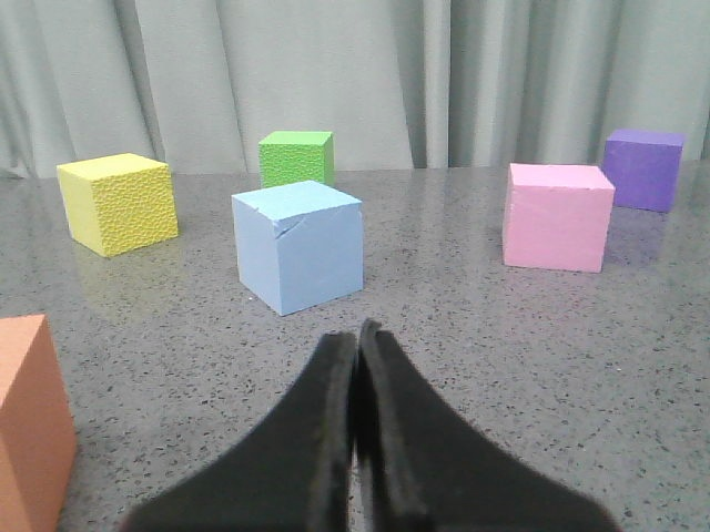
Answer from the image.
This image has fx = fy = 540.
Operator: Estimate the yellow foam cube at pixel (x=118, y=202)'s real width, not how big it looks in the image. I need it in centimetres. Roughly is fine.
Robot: 8 centimetres
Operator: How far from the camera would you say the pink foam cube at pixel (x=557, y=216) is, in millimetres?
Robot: 361 millimetres
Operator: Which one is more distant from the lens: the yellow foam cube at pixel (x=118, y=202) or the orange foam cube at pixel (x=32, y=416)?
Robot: the yellow foam cube
